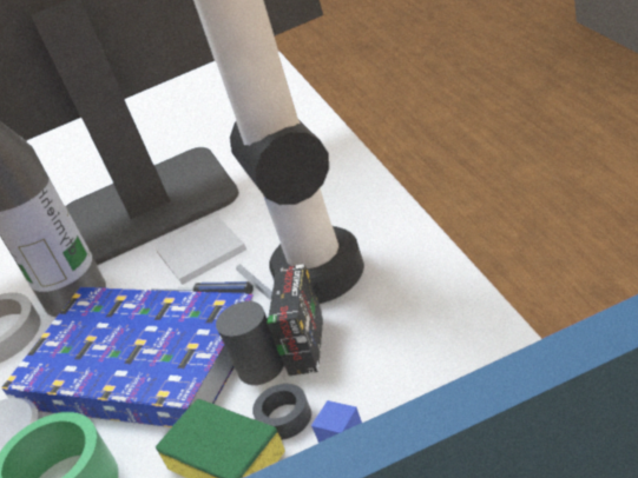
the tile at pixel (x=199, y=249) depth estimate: 1004 mm.
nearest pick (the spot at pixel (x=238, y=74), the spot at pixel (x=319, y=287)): The spot at pixel (x=238, y=74).
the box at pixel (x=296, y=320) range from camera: 766 mm.
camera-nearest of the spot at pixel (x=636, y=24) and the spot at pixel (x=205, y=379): The spot at pixel (x=205, y=379).
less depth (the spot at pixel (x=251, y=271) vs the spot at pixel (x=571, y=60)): The spot at pixel (x=251, y=271).
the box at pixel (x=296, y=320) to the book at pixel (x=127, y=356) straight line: 190 mm.
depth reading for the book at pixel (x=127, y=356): 847 mm.
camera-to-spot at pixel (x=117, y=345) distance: 865 mm.
